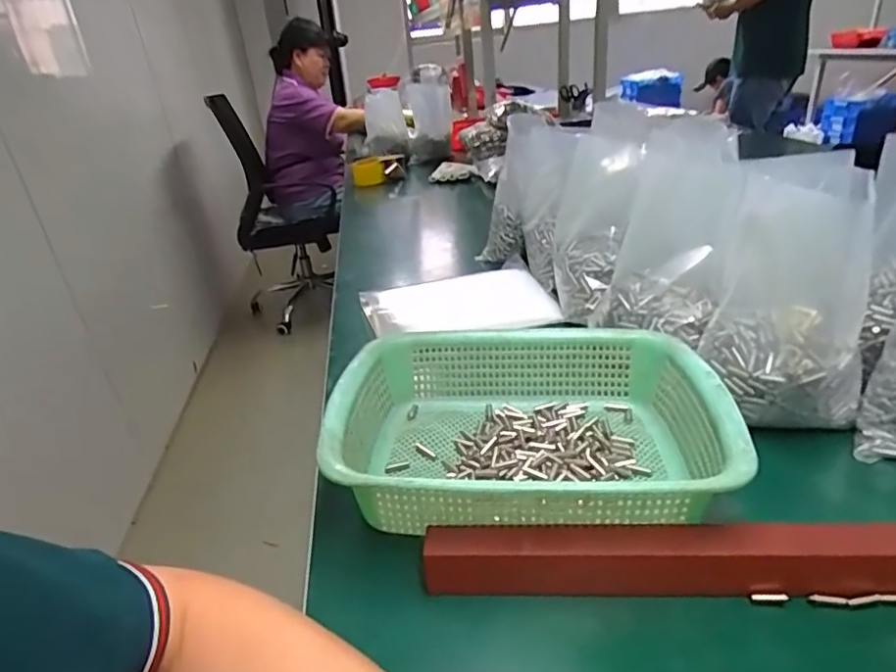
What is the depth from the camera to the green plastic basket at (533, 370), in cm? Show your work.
Edges: (317, 443), (746, 423)
Physical size parallel to the image plane ≈ 35.4 cm
Size in the image = sqrt((746 - 317)^2 + (443 - 423)^2) = 429 px
Focal length ≈ 570 px
Distance from the camera = focal length * physical size / size in the image = 570 * 35.4 / 429 = 47.0 cm
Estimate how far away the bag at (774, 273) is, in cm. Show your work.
Edges: (798, 154), (776, 428)
Physical size parallel to the image plane ≈ 24.3 cm
Size in the image = sqrt((798 - 776)^2 + (428 - 154)^2) = 275 px
Distance from the camera = focal length * physical size / size in the image = 570 * 24.3 / 275 = 50.4 cm
